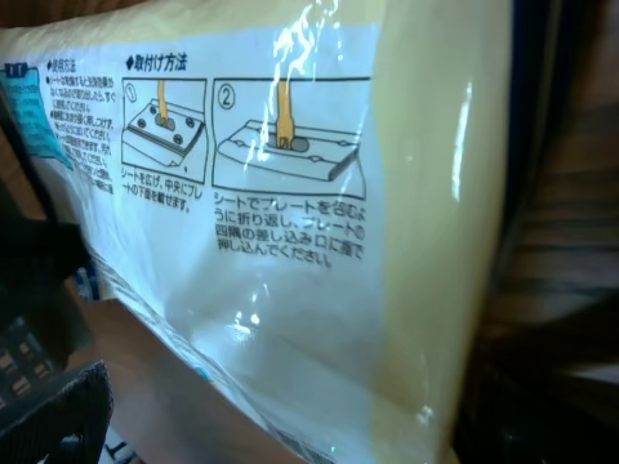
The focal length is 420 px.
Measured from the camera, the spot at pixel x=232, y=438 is 24.6cm away.
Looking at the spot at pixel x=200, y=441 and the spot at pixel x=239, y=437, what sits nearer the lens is the spot at pixel x=239, y=437.
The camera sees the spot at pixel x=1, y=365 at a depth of 35.8cm.
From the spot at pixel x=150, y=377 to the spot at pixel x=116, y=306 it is 6.5cm.
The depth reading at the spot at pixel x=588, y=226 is 7.1cm.
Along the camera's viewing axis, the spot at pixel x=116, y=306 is 28.5cm out.
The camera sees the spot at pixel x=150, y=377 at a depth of 31.1cm.
